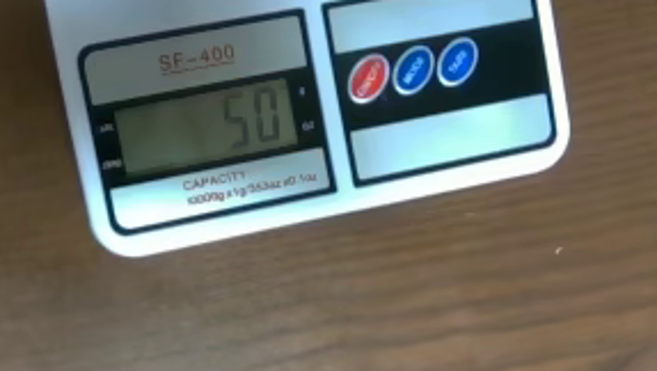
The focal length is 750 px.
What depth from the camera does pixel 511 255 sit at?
0.254 metres

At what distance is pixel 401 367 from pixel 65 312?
10.7 centimetres

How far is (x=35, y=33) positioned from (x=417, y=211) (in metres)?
0.134

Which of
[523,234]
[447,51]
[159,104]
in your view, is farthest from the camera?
[523,234]

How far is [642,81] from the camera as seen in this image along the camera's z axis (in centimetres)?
27.3

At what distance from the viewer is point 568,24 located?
268 millimetres

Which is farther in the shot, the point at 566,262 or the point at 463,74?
the point at 566,262

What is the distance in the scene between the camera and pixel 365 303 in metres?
0.240

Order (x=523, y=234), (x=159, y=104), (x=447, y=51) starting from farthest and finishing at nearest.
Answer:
(x=523, y=234) > (x=447, y=51) > (x=159, y=104)

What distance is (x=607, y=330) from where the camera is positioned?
0.260 meters

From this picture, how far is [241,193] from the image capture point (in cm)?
21.7

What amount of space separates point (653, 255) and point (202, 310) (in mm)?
153

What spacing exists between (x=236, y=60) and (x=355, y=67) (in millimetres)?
36

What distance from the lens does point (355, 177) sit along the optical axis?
22.7 cm

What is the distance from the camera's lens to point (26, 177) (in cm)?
21.6

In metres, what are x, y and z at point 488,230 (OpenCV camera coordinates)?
(0.051, 0.015, 0.253)

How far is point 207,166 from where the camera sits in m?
0.214

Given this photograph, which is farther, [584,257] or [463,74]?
[584,257]

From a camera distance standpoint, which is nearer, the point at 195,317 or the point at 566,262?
the point at 195,317

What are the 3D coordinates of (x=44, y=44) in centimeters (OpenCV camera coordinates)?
(-8.8, -4.4, 22.1)

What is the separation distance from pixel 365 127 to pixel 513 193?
6.1 cm

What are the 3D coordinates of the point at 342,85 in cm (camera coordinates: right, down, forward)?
(0.3, -3.0, 22.5)

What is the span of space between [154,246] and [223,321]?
35mm
